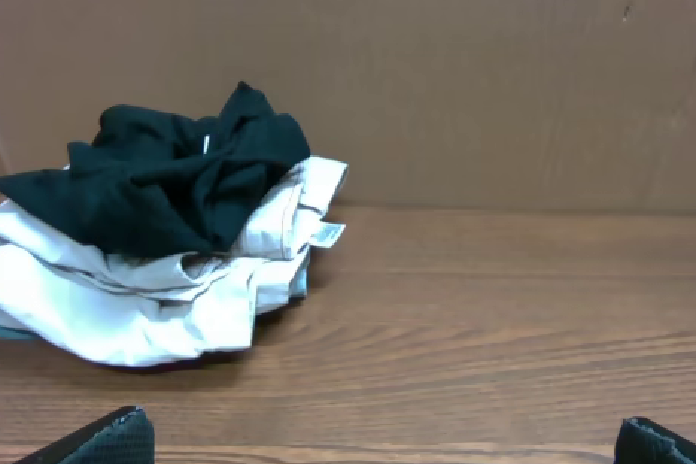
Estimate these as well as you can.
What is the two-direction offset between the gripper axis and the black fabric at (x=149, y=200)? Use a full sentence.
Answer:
To center the black fabric at (x=149, y=200) on the tool axis, the gripper moves 15.1cm left and 2.6cm down.
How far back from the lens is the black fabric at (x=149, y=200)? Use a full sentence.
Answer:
Judging by eye, the black fabric at (x=149, y=200) is 30.5cm from the camera.
